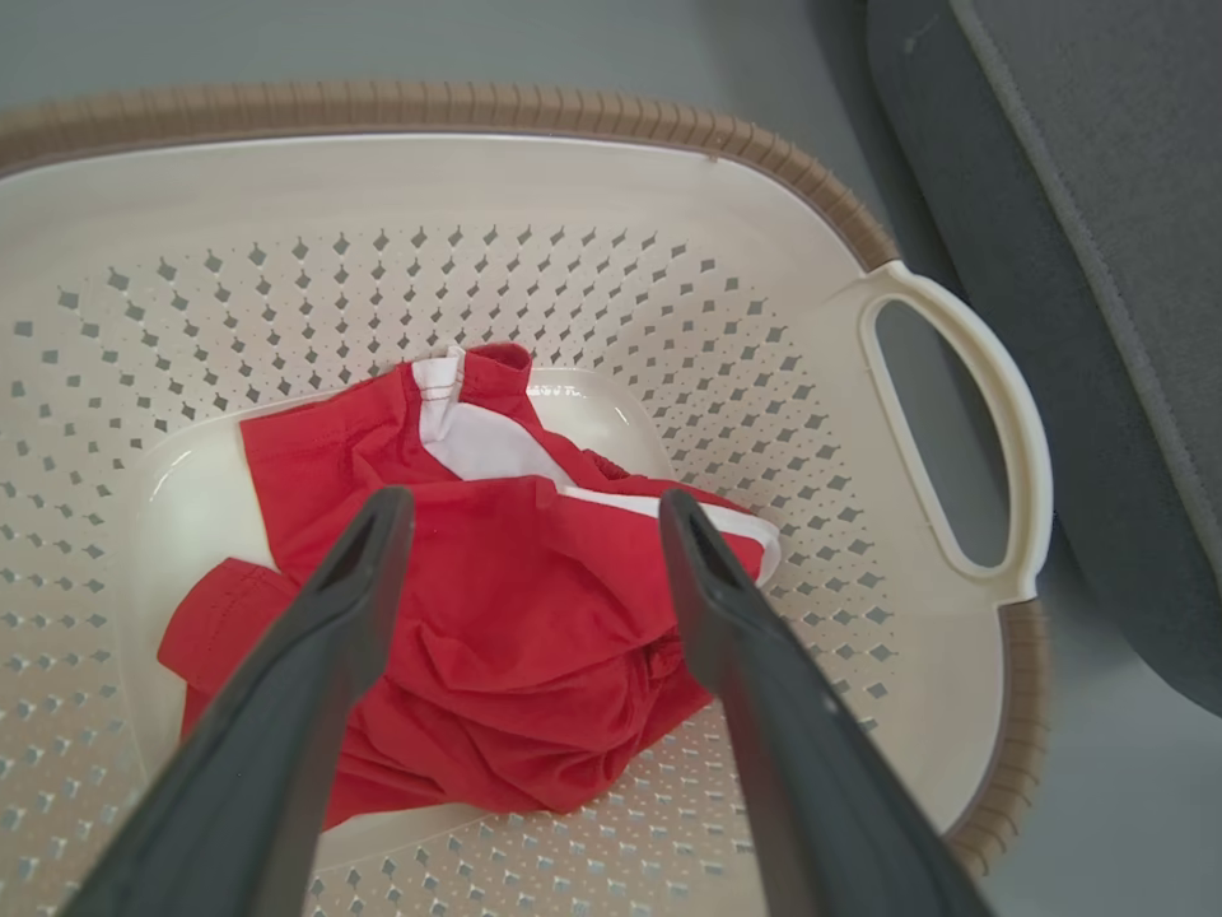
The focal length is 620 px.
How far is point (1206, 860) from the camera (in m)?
0.472
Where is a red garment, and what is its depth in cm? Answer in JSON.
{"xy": [533, 685], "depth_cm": 22.2}
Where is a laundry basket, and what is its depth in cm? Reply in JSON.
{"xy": [121, 269], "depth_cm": 18.0}
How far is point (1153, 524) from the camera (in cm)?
29.5
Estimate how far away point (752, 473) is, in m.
0.263
